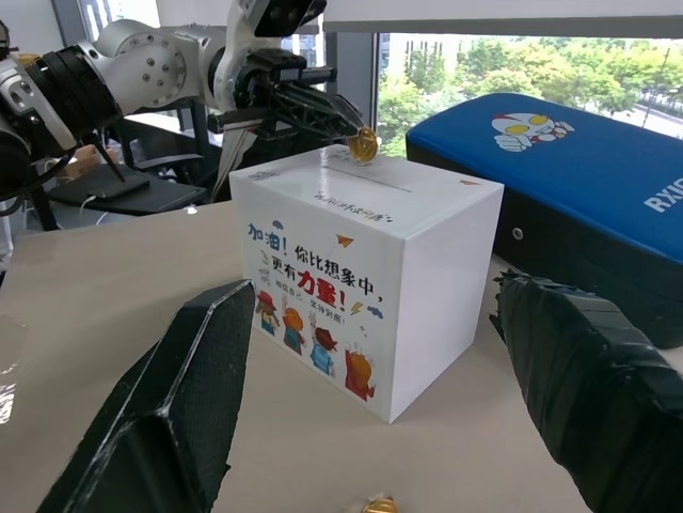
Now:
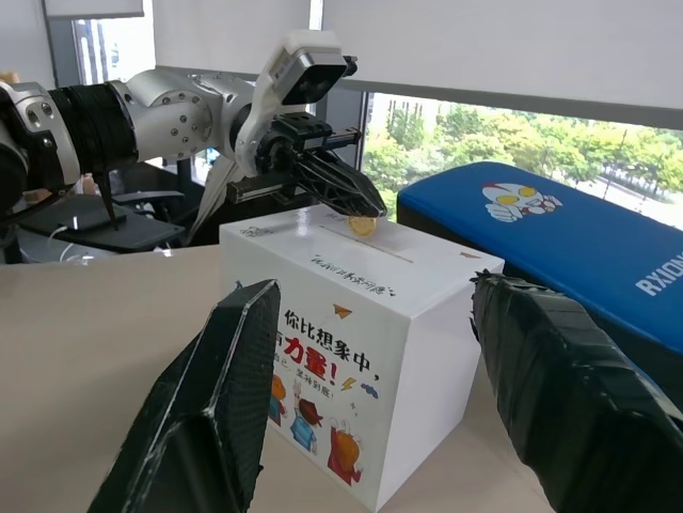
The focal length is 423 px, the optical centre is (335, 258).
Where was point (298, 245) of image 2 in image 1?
[301, 184]
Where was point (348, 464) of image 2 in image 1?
[362, 382]
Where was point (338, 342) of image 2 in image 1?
[344, 270]
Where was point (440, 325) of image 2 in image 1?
[437, 247]
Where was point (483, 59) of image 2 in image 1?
out of view
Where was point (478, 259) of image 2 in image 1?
[477, 185]
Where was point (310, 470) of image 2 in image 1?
[328, 391]
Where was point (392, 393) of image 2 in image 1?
[395, 312]
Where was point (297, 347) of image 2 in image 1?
[308, 280]
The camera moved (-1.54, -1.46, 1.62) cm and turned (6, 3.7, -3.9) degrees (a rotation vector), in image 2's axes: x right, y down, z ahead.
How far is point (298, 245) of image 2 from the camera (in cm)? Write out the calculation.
Match in image 1: (301, 184)
Lens distortion: small
With the camera's turn undone = (301, 184) rotated by (-6, -3.7, 3.9) degrees = (278, 226)
Disparity in x = 278 - 298 = -20 px
Pixels from centre = 278 - 335 = -57 px
Depth = (focal length * move right - pixels from centre * move ahead) / disparity = (423 * (-1.54) - (-57) * 1.62) / (-20) = (-651.42 - (-92.34)) / (-20) = -559.08 / (-20) = 28.0 cm
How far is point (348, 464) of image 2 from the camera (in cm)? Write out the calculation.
Match in image 1: (362, 382)
Lens distortion: small
With the camera's turn undone = (362, 382) rotated by (-6, -3.7, 3.9) degrees = (325, 432)
Disparity in y = 432 - 464 = -32 px
Pixels from centre = 432 - 258 = 174 px
Depth = (focal length * move down - pixels from centre * move ahead) / disparity = (423 * (-1.46) - 174 * 1.62) / (-32) = (-617.58 - 281.88) / (-32) = -899.46 / (-32) = 28.1 cm
